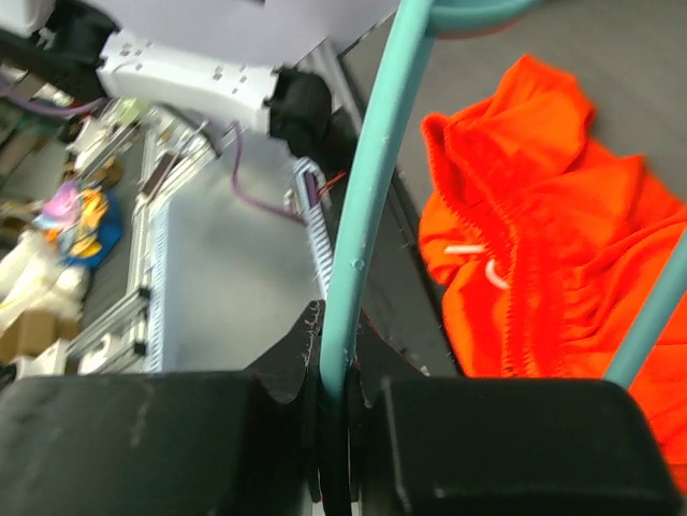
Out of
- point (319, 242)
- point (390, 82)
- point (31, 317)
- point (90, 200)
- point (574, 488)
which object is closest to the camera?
point (574, 488)

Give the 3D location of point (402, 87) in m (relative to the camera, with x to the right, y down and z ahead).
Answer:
(0.010, -0.030, 0.074)

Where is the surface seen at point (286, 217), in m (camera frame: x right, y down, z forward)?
(-0.089, -0.060, 0.636)

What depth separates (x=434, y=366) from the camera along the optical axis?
16.10 inches

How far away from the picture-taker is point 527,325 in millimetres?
305

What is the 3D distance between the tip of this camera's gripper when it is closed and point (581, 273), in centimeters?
23.2

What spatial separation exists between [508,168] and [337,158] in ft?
0.805

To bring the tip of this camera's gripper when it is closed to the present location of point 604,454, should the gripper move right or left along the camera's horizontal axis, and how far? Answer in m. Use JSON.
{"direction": "right", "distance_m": 0.022}

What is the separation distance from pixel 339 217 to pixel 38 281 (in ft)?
11.251

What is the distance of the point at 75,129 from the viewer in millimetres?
1278

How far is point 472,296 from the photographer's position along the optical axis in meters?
0.368

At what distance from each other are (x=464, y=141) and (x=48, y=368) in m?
0.891

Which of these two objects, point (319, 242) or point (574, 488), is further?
point (319, 242)

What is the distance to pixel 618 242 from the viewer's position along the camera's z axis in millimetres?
315

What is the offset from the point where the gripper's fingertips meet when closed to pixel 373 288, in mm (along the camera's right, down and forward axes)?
(35, 18, 337)

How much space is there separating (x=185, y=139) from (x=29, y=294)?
2.978m

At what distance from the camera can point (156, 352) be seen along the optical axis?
0.708 meters

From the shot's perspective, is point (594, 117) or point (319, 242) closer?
point (594, 117)

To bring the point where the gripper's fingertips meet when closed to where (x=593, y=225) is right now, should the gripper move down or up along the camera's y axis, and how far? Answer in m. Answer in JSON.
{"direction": "up", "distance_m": 0.043}

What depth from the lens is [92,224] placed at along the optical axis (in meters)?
3.193

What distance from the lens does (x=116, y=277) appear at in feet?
9.906

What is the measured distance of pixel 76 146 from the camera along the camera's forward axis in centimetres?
126.5

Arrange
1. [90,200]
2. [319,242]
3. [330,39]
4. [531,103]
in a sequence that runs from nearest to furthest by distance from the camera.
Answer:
[531,103]
[319,242]
[330,39]
[90,200]

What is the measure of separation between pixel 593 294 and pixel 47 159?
566.4 cm

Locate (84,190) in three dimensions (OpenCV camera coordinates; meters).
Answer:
(-2.082, -0.532, 3.325)

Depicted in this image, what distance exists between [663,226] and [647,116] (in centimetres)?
12.9

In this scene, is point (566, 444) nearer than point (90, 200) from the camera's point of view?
Yes
